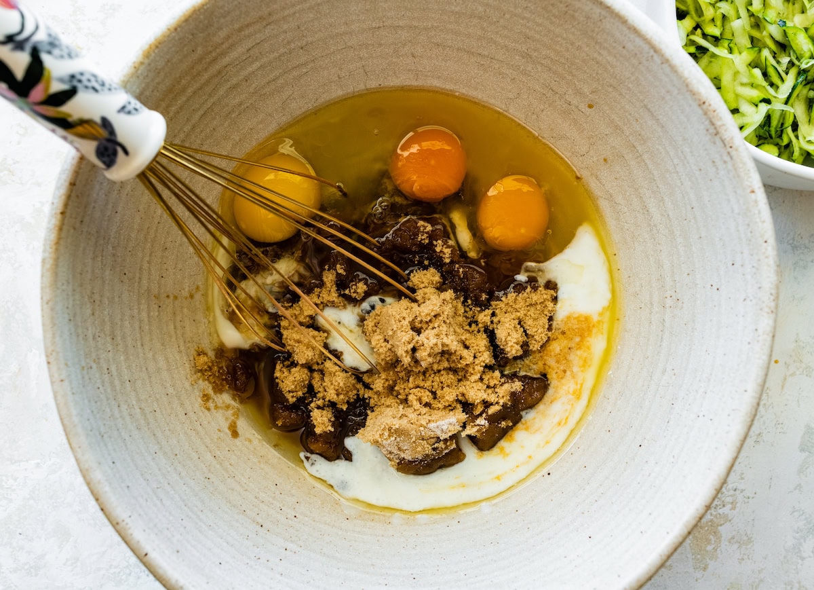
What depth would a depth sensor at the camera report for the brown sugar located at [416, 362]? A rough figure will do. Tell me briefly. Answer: The brown sugar located at [416, 362] has a depth from the camera of 39 cm.
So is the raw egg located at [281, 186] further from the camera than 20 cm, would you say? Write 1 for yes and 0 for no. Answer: 1
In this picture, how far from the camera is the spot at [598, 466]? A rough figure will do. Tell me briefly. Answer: The spot at [598, 466] is at a depth of 39 cm.
